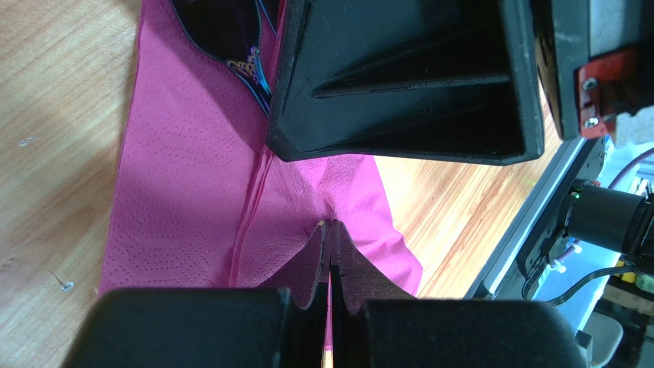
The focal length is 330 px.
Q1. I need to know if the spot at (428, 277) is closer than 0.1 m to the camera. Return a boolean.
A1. False

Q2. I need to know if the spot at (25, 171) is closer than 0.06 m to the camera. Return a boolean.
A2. False

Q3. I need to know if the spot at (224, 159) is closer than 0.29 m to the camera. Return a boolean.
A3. True

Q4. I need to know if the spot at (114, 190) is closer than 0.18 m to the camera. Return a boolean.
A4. True

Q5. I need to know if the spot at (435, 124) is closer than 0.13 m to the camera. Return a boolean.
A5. True

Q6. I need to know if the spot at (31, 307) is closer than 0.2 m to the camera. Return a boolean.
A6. True

